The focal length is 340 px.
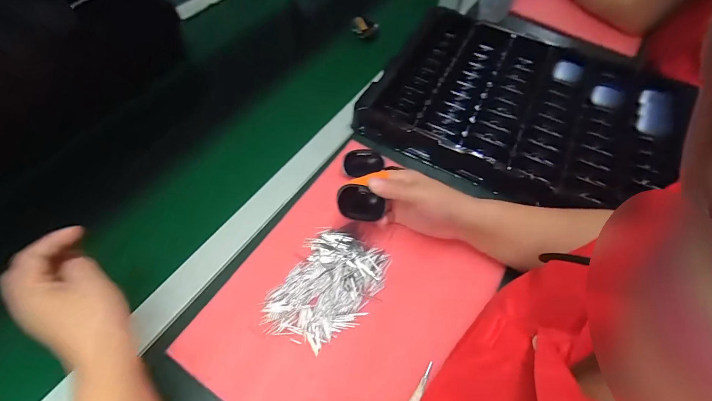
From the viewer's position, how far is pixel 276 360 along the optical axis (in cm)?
34.2

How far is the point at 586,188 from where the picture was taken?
1.489 feet

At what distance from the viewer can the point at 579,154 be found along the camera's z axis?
47.5 centimetres

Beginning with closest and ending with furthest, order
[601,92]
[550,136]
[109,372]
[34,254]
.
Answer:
1. [109,372]
2. [34,254]
3. [550,136]
4. [601,92]

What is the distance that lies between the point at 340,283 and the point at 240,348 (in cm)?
12.3

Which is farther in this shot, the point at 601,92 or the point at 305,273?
the point at 601,92

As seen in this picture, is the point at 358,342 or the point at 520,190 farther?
the point at 520,190

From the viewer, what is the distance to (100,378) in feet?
0.864

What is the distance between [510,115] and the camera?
0.523m

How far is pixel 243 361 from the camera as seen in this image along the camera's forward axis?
0.340m

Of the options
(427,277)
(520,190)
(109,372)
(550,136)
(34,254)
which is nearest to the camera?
(109,372)

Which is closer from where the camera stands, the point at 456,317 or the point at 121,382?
the point at 121,382

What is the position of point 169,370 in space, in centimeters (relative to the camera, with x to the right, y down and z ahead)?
(-19.0, 17.4, 34.5)

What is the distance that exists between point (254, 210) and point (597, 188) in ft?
1.503

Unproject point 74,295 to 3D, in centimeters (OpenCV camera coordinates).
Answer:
(-23.6, 8.0, 28.2)

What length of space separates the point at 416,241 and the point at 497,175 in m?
0.148

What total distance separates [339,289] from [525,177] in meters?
0.284

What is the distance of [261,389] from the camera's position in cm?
32.7

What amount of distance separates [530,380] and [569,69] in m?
0.582

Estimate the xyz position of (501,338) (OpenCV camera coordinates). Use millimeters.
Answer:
(111, 106, 258)

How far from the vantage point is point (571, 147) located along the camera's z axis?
0.482 meters

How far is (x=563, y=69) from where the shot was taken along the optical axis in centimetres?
59.6

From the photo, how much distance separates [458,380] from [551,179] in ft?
1.091
